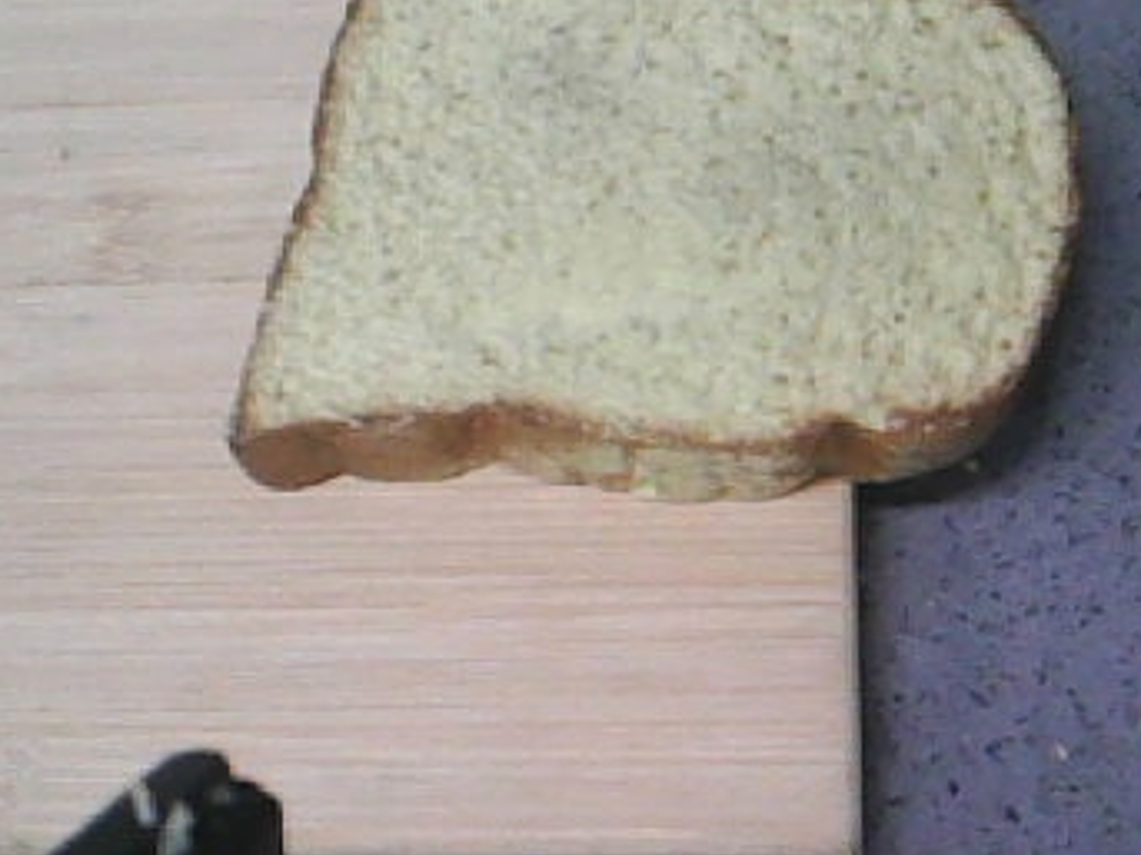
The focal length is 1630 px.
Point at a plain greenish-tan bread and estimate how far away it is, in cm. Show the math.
Pixel: (690, 227)
Endpoints: (297, 214), (1069, 238)
Apparent size = √((1069 - 297)² + (238 - 214)²) = 772 px
Real size ≈ 13.8 cm
Depth = focal length · real size / apparent size = 1630 · 13.8 / 772 = 29.1 cm
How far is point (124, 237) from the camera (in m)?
0.324
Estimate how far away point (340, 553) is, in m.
0.286
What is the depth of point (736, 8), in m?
0.312
